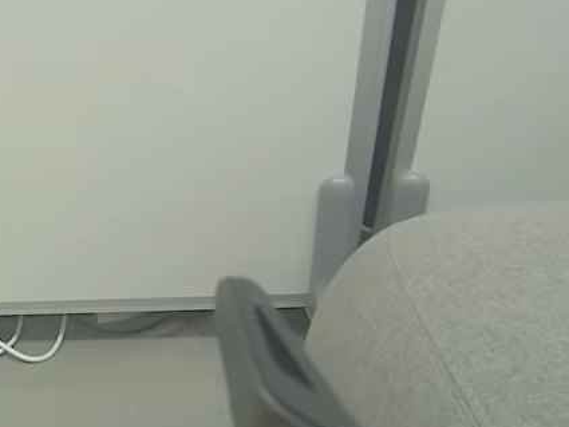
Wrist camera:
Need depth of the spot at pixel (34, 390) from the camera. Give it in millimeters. 759
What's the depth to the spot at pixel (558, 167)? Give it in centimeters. 84.0
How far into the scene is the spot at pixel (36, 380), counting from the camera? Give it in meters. 0.772
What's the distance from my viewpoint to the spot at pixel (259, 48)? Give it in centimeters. 70.3
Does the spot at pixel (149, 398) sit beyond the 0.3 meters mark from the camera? yes
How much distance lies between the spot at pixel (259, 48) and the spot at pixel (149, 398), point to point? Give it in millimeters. 419
